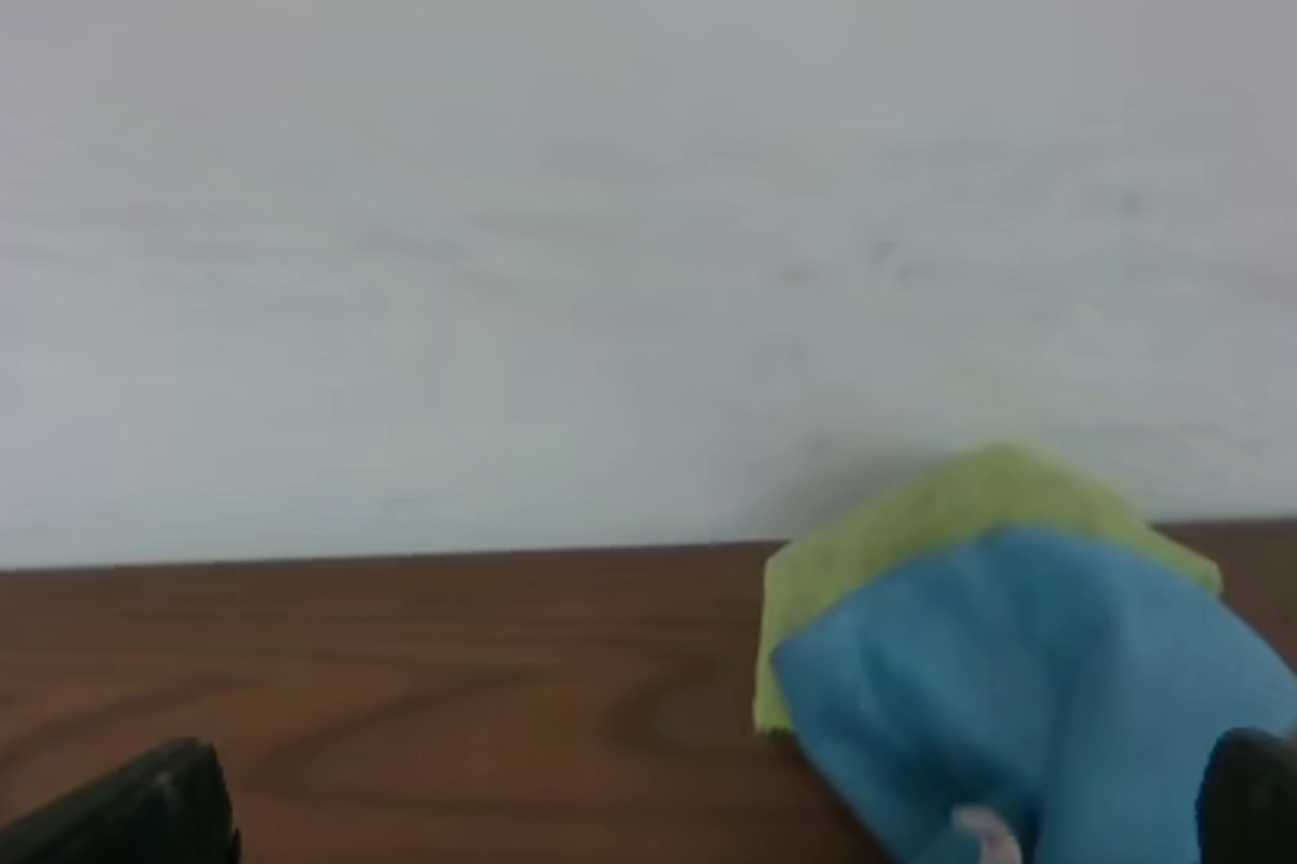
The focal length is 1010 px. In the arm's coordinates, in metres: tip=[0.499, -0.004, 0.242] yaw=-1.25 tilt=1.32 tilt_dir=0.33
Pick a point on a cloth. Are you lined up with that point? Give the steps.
Cloth: at (995, 487)
Going straight down, the gripper lands: below the image
Offset right in the image ≈ 0.113 m
Offset up in the image ≈ 0.254 m
Image right, in the arm's axes = (cos(yaw), sin(yaw)) = (cos(-1.25), sin(-1.25)) = (0.315, -0.949)
Image up, in the arm's axes = (-sin(yaw), cos(yaw)) = (0.949, 0.315)
Move = offset right * image right + offset up * image up = 0.113 * (0.315, -0.949) + 0.254 * (0.949, 0.315) = (0.277, -0.027) m
Target = tip + move = (0.499, -0.004) + (0.277, -0.027) = (0.776, -0.031) m
Length of the move = sqrt(0.277^2 + (-0.027)^2) = 0.278 m
Lined up (within 0.02 m)? 0.278 >= 0.02, so no
